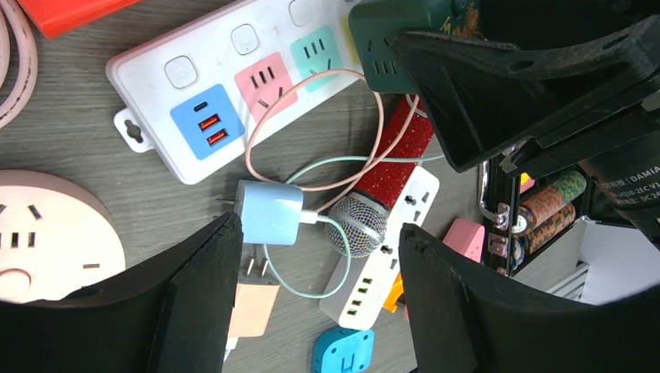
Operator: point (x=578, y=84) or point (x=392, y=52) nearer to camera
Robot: point (x=578, y=84)
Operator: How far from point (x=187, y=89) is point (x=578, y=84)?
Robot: 18.4 cm
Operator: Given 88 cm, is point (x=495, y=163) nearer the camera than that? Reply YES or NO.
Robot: YES
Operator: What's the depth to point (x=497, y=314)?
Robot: 6.5 cm
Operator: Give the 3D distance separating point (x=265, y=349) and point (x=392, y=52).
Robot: 26.5 cm
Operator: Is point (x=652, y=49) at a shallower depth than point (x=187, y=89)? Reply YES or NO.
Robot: YES
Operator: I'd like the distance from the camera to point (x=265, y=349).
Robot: 33.4 cm
